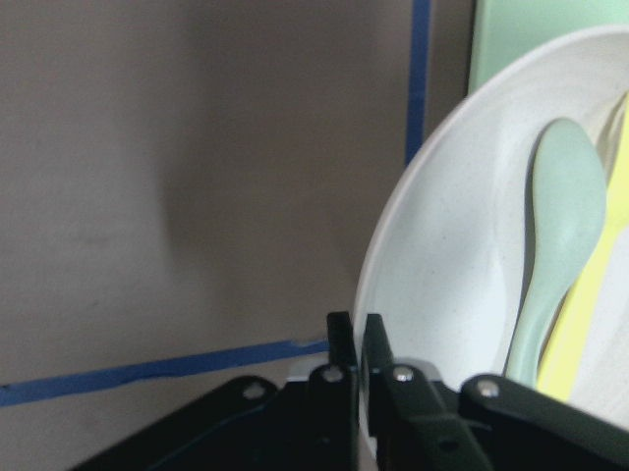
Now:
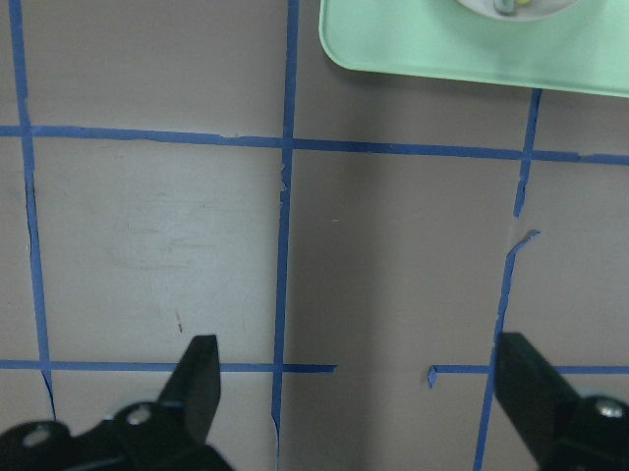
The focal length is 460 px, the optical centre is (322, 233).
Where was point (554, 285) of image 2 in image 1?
out of view
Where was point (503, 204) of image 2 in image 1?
out of view
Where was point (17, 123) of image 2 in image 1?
out of view
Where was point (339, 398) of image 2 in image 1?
out of view
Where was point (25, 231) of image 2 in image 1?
out of view
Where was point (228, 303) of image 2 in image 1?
out of view
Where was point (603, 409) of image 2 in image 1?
on the gripper
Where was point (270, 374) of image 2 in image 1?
out of view
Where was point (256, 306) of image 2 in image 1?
out of view
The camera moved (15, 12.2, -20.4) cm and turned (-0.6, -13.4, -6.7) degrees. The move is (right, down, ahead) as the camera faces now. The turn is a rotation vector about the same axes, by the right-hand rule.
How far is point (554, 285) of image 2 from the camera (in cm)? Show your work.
In image 1: out of view, so can't triangulate
Estimated depth ~ 49.5 cm
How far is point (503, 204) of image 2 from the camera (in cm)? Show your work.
In image 1: out of view, so can't triangulate
Estimated depth ~ 46.8 cm
